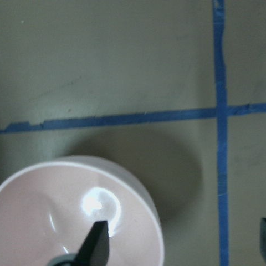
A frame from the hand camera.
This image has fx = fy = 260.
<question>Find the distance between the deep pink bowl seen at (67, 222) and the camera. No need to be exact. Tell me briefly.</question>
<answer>It's roughly 0.27 metres from the lens.</answer>
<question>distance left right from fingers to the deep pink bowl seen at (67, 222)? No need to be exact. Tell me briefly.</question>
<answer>0.11 metres to the left, approximately.</answer>
